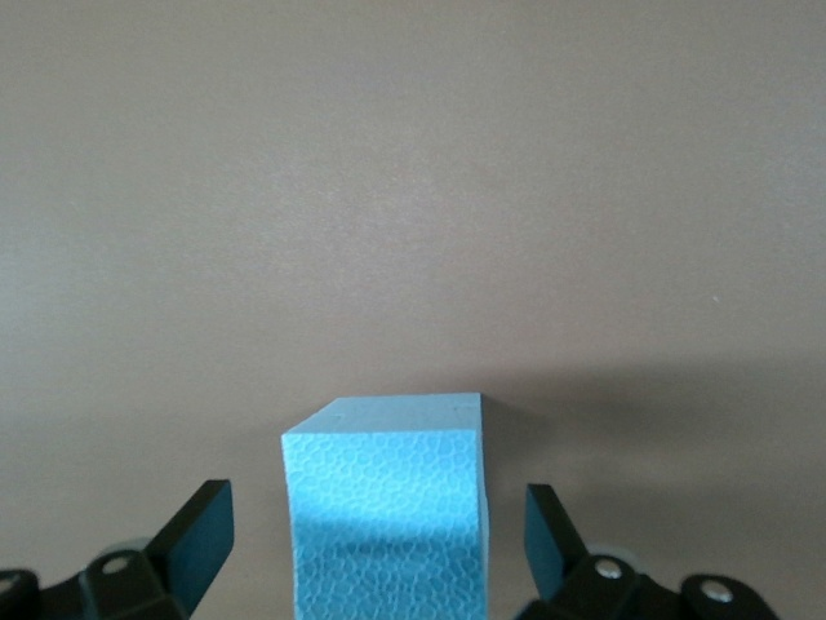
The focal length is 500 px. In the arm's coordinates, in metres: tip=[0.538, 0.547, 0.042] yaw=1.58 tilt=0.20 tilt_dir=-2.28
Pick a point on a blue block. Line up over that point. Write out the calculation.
Blue block: pixel (386, 510)
Going straight down, the gripper lands at: (383, 493)
Gap right in the picture ~ 0.006 m
Gap up in the picture ~ 0.003 m
Picture right, in the arm's axes = (cos(yaw), sin(yaw)) = (cos(1.58), sin(1.58)) = (-0.009, 1.000)
Picture up, in the arm's axes = (-sin(yaw), cos(yaw)) = (-1.000, -0.009)
Move = gap right * picture right + gap up * picture up = 0.006 * (-0.009, 1.000) + 0.003 * (-1.000, -0.009) = (-0.003, 0.006) m
Goal = tip + move = (0.538, 0.547) + (-0.003, 0.006) = (0.535, 0.553) m
Length of the move = sqrt((-0.003)**2 + 0.006**2) = 0.007 m
Lined up before moving (within 0.02 m)? 0.007 < 0.02, so yes
